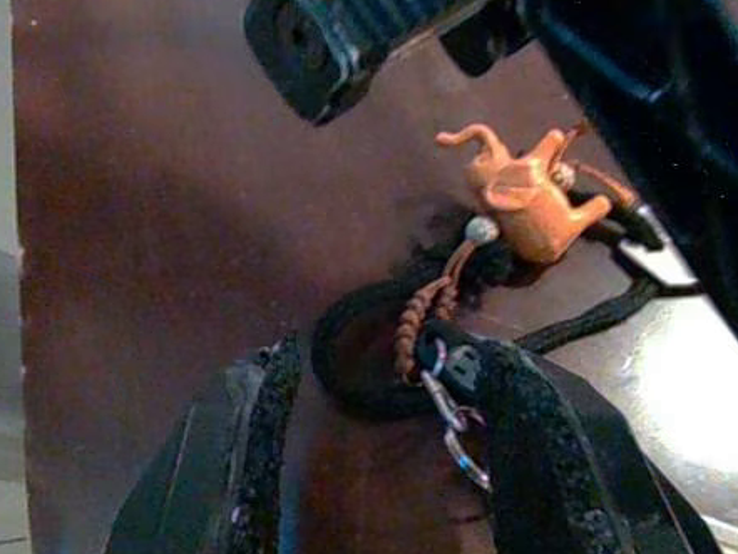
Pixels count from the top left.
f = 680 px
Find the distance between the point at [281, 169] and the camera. about 17.8 centimeters
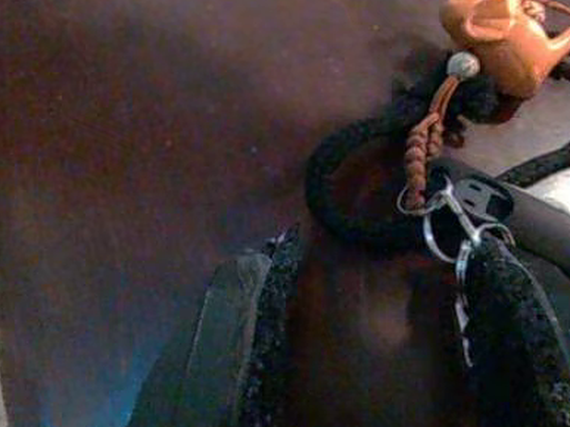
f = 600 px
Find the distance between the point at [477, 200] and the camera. about 11.3 centimeters
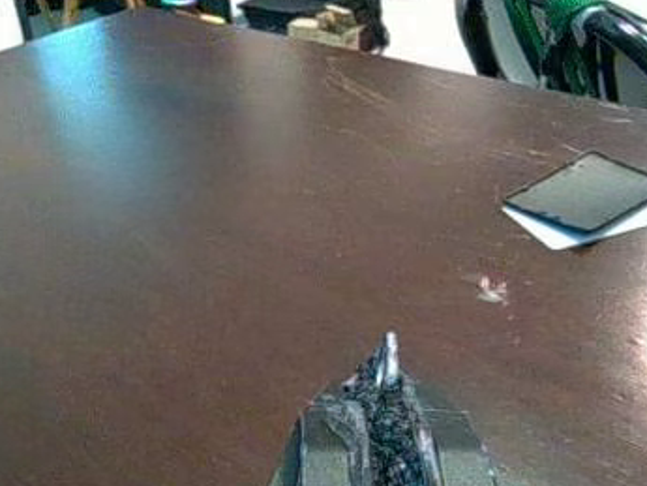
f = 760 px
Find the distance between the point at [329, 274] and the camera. about 37.8 centimeters
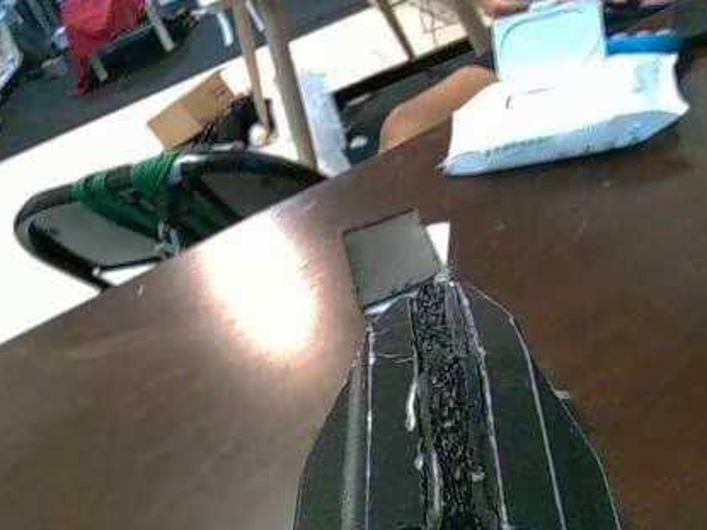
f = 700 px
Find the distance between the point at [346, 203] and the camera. about 50.3 centimeters
